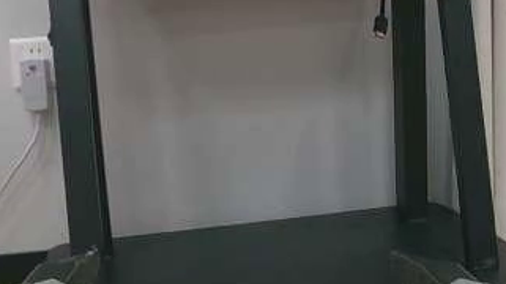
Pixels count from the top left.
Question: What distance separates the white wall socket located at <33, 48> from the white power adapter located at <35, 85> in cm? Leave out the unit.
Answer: 6.7

